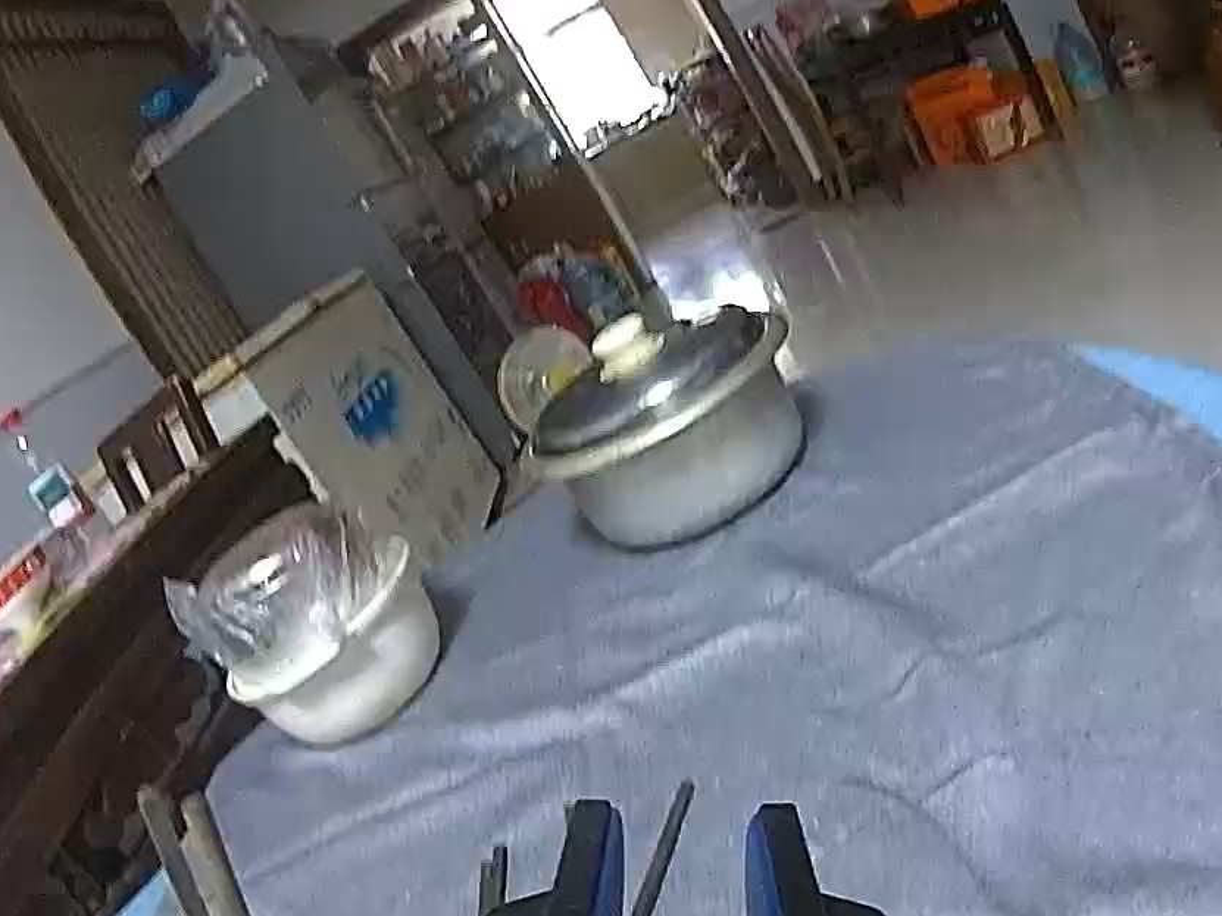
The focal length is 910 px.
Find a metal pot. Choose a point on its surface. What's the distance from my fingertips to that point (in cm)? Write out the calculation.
Where the fingertips would meet: pixel (681, 838), depth ≈ 12.9 cm
Metal pot: pixel (669, 438), depth ≈ 58.6 cm
Ahead = object depth − fingertip depth = 58.6 − 12.9 = 45.7 cm
Right of the fingertips ≈ -0.4 cm
Down from the fingertips ≈ -13.5 cm
Distance = √(ahead² + right² + down²) = √(45.7² + (-0.4)² + (-13.5)²) = 47.7 cm
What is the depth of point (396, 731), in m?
0.625
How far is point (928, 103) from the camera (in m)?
3.661
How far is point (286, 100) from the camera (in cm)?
250.4
